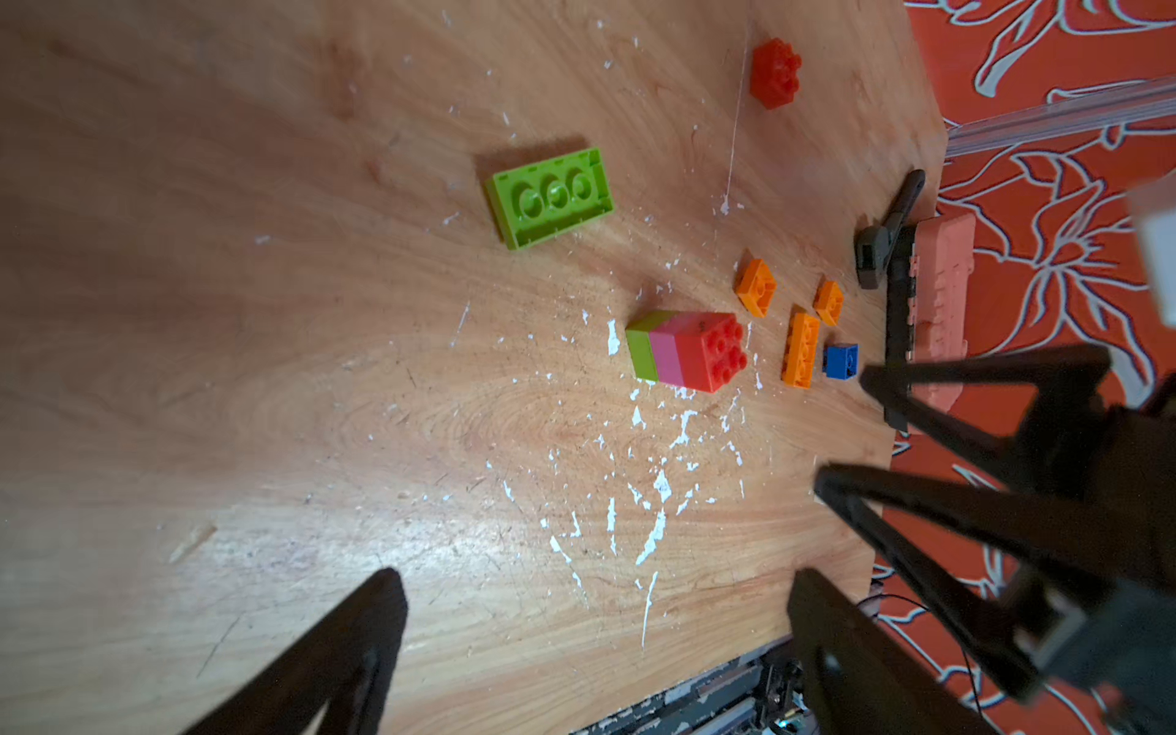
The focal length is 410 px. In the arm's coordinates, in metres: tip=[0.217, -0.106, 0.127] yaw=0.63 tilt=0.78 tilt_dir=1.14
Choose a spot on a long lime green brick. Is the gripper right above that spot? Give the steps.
Long lime green brick: pixel (545, 197)
Going straight down, the gripper lands at: (421, 453)
Offset right in the image ≈ 0.058 m
Offset up in the image ≈ 0.109 m
Image right, in the arm's axes = (cos(yaw), sin(yaw)) = (cos(0.63), sin(0.63)) = (0.808, 0.589)
Image up, in the arm's axes = (-sin(yaw), cos(yaw)) = (-0.589, 0.808)
Move = offset right * image right + offset up * image up = 0.058 * (0.808, 0.589) + 0.109 * (-0.589, 0.808) = (-0.017, 0.122) m
Target = tip + move = (0.217, -0.106) + (-0.017, 0.122) = (0.200, 0.016) m
Length of the move = sqrt((-0.017)^2 + 0.122^2) = 0.123 m
Lined up (within 0.02 m)? 0.123 >= 0.02, so no
